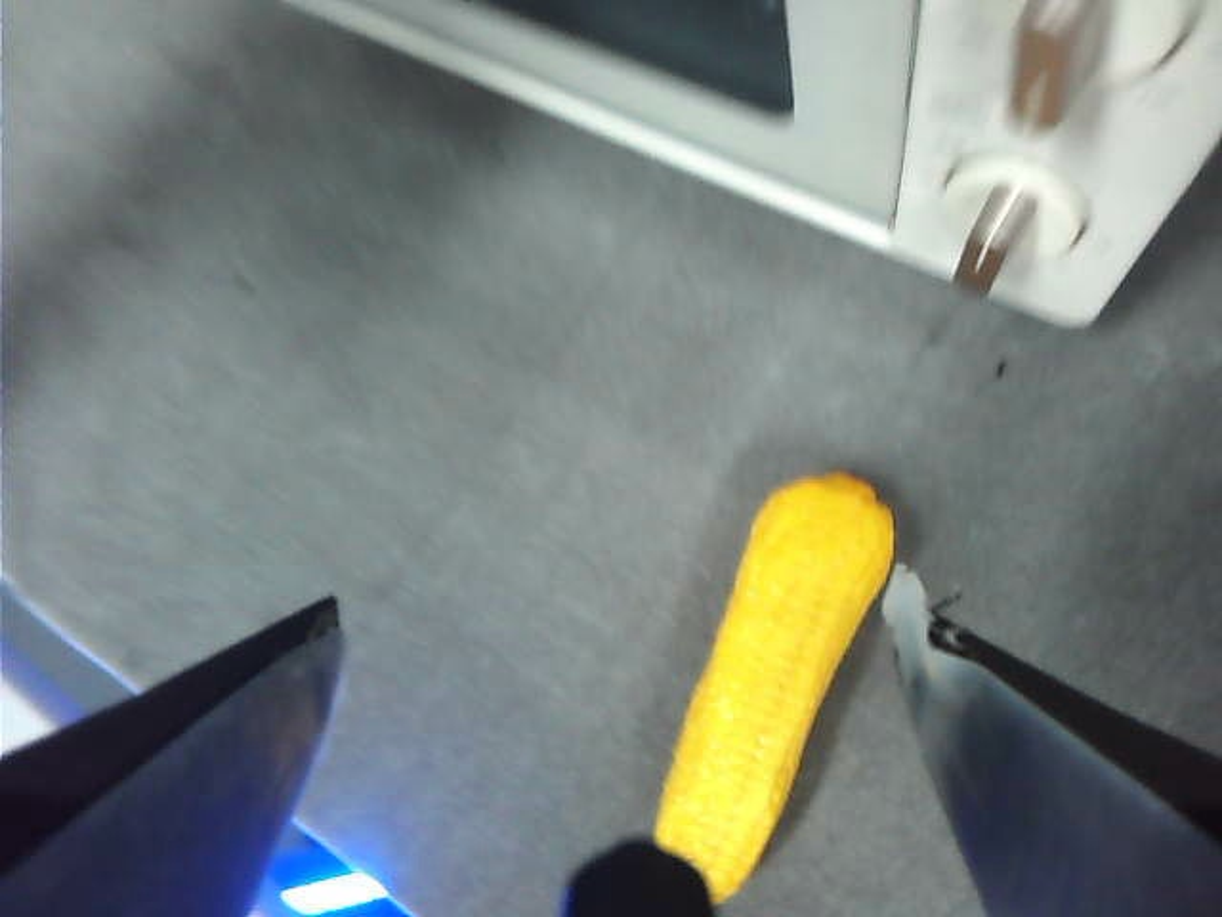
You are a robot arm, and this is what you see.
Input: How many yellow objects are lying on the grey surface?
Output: There is one yellow object on the grey surface.
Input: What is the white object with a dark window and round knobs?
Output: It looks like a toy oven or microwave.
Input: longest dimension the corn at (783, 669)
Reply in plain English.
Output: A ruler laid along the corn at (783, 669) would read about 13.0 cm.
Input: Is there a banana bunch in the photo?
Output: No, there is no bunch of bananas in view.
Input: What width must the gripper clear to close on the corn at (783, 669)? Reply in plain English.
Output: For the corn at (783, 669), the width is 3.7 cm.
